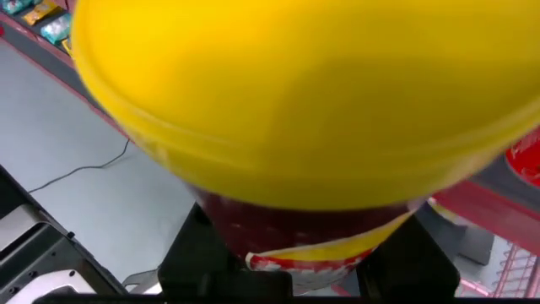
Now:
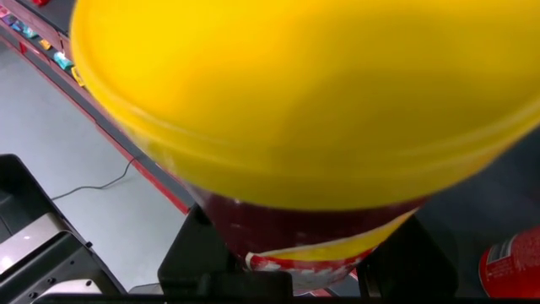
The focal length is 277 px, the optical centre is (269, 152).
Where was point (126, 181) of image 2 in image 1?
[127, 158]
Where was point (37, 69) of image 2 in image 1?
[19, 52]
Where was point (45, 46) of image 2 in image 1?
[30, 22]
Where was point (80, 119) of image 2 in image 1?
[71, 101]
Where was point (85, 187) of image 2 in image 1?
[85, 167]
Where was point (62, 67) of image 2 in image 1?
[52, 41]
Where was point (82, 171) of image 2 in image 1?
[79, 152]
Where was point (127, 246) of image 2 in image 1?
[134, 220]
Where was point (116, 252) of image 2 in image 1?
[122, 227]
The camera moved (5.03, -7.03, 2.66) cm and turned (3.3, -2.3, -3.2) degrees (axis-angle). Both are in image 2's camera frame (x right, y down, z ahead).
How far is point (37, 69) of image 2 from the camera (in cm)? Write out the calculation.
Match in image 1: (19, 52)
Lens distortion: small
Without the rotation = (19, 52) rotated by (-3.3, 2.3, 3.2) degrees = (48, 60)
Disparity in x = 48 - 37 = 11 px
Pixels from centre = 48 - 269 = -221 px
Depth = (focal length * move right - pixels from centre * move ahead) / disparity = (277 * 5.03 - (-221) * 2.66) / 11 = (1393.31 - (-587.86)) / 11 = 1981.17 / 11 = 180.1 cm
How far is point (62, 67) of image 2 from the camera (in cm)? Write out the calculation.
Match in image 1: (52, 41)
Lens distortion: small
Without the rotation = (52, 41) rotated by (-3.3, 2.3, 3.2) degrees = (79, 51)
Disparity in x = 79 - 62 = 17 px
Pixels from centre = 79 - 269 = -190 px
Depth = (focal length * move right - pixels from centre * move ahead) / disparity = (277 * 5.03 - (-190) * 2.66) / 17 = (1393.31 - (-505.4)) / 17 = 1898.71 / 17 = 111.7 cm
